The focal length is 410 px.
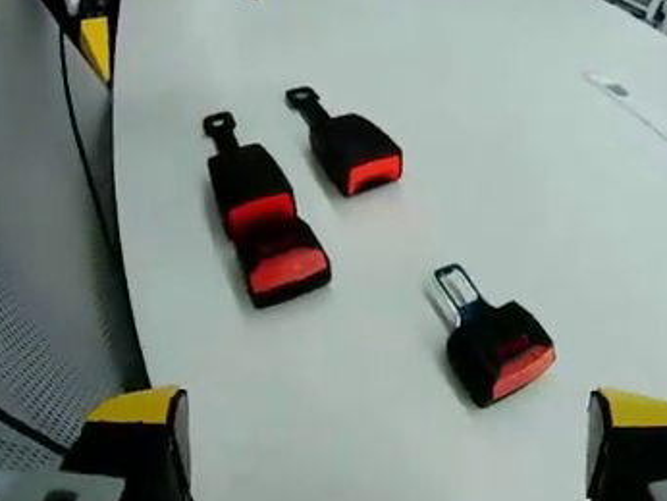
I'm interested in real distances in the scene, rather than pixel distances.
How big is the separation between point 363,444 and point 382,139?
21.6cm

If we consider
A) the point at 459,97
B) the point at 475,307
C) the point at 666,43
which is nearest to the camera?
the point at 475,307

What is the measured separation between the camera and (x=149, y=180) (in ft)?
1.035

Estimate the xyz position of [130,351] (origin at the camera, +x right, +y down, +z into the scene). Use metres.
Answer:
(-0.129, 0.065, 0.232)

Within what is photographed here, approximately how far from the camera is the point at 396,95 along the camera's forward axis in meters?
0.405

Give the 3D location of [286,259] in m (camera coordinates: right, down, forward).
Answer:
(-0.027, 0.005, 0.235)

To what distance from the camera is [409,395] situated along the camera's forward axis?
0.706ft

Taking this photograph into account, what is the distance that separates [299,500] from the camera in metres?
0.178

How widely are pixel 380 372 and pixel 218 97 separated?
31.8 cm

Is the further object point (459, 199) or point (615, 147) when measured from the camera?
point (615, 147)

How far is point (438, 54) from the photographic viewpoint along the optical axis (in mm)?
473

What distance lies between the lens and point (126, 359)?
228 mm

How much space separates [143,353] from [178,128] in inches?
8.93

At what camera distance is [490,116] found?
399mm

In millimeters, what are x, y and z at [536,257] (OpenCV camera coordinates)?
(152, 6, 280)

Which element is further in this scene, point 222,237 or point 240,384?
point 222,237

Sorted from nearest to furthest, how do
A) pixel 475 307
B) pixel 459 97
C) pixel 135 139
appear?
1. pixel 475 307
2. pixel 135 139
3. pixel 459 97

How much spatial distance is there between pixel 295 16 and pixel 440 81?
0.257m

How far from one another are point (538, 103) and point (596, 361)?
1.103 ft

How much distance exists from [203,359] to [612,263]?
12.25 inches

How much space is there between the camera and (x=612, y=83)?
493 millimetres

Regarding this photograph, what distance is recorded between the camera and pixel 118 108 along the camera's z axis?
1.258 ft

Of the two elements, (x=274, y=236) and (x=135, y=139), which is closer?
(x=274, y=236)
